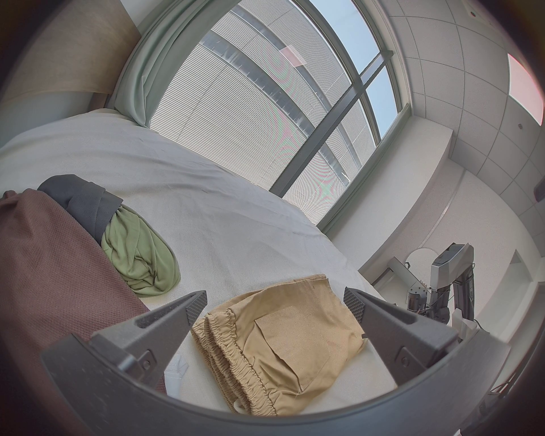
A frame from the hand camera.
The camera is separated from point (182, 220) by 0.30m.
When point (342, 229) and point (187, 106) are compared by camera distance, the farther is point (342, 229).
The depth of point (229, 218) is 0.46m.
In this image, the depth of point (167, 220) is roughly 0.27m.
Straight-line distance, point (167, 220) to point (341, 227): 2.18m.
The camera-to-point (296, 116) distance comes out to 1.20m.
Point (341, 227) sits 2.05m from the camera.
